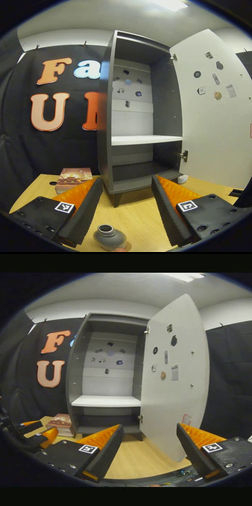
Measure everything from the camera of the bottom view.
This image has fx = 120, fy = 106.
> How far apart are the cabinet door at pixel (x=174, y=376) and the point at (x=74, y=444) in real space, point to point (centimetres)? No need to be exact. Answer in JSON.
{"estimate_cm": 29}
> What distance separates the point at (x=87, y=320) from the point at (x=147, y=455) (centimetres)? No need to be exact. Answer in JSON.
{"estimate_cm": 98}
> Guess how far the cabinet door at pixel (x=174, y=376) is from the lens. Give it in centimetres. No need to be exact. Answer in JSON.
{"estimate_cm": 29}
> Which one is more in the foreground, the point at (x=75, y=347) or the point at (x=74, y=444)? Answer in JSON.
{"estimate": "point at (x=74, y=444)"}
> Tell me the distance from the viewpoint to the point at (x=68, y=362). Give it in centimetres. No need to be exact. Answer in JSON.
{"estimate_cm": 46}
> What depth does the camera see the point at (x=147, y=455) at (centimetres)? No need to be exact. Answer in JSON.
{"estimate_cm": 53}
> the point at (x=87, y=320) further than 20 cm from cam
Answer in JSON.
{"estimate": true}
